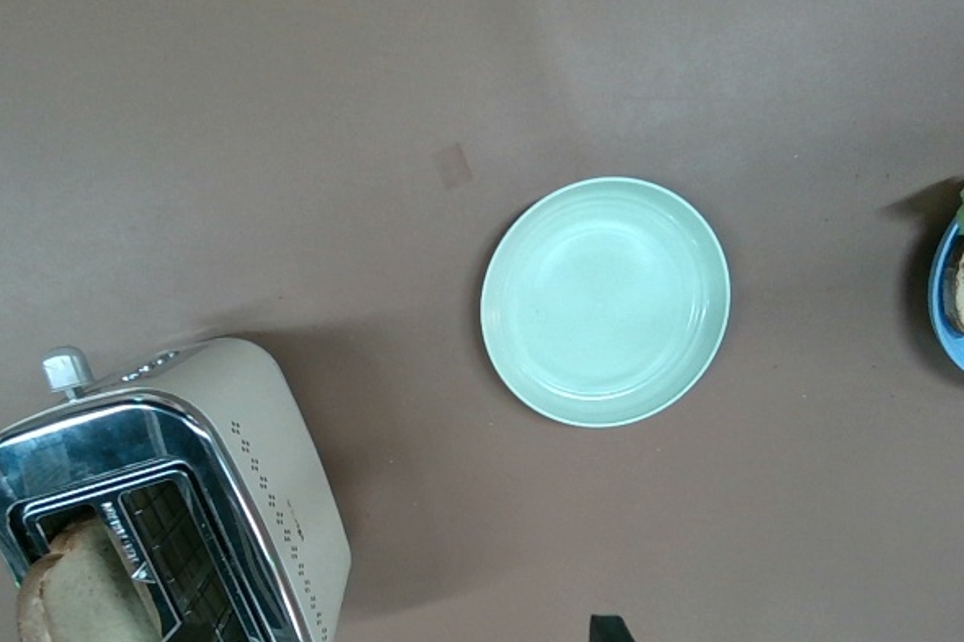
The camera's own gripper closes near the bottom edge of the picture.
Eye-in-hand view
the slice at (79, 606) left/right from fingers: 20.0 cm left
the toaster at (178, 549) offset from gripper (L/R): 16.0 cm left
